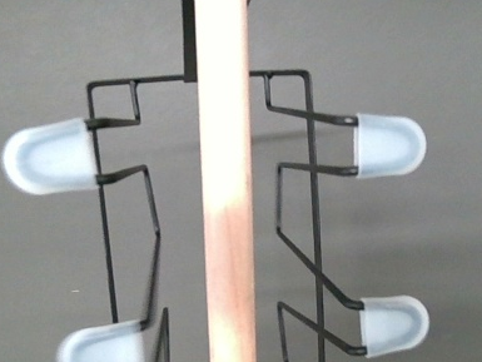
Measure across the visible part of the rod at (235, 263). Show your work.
Actual span ≈ 1.3 cm
Endpoints: (206, 265), (254, 263)
Apparent span = √((254 − 206)² + (265 − 263)²) = 48 px
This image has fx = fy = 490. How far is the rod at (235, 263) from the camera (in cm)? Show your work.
Distance from the camera = focal length × actual span / apparent span = 490 × 1.3 / 48 = 13.3 cm
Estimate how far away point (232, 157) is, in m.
0.131
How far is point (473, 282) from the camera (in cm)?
49.2
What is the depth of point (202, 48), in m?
0.130
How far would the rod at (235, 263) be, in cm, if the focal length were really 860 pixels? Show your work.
Distance from the camera = focal length × actual span / apparent span = 860 × 1.3 / 48 = 23.3 cm
